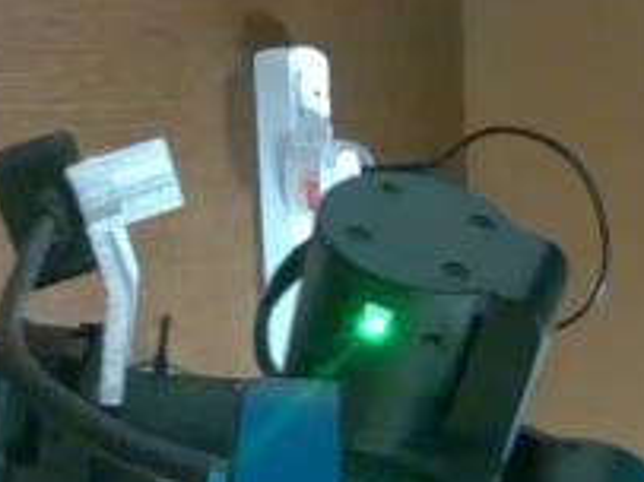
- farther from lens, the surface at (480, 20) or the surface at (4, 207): The surface at (480, 20)
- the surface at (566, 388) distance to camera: 98.4 centimetres
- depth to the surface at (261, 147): 64.2 centimetres
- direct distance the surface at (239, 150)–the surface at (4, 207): 34.1 centimetres
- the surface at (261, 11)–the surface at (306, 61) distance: 4.1 centimetres
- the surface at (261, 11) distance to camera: 64.7 centimetres
